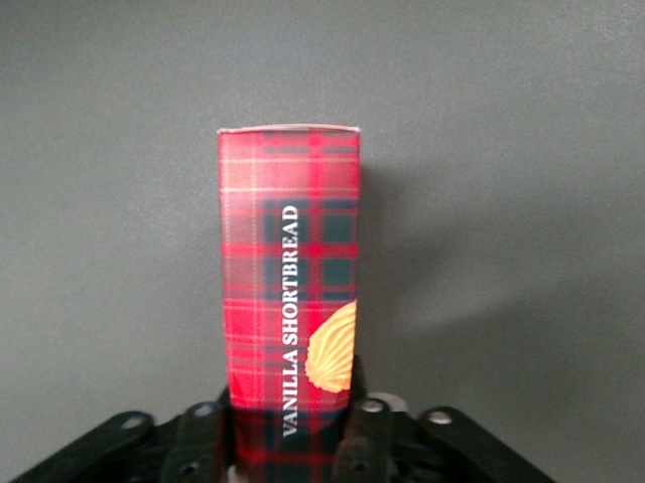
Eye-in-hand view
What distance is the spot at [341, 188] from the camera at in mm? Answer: 105 millimetres.
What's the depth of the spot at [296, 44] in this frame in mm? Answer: 203 millimetres.
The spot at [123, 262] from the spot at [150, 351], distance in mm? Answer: 55 millimetres.
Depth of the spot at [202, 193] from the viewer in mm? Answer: 215 millimetres.
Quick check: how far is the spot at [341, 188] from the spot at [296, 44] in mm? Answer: 134 millimetres.
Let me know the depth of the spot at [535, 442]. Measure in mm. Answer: 210 millimetres.
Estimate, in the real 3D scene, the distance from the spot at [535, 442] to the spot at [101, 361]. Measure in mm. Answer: 251 millimetres.
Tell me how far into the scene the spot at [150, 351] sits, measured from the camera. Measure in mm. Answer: 228 millimetres.
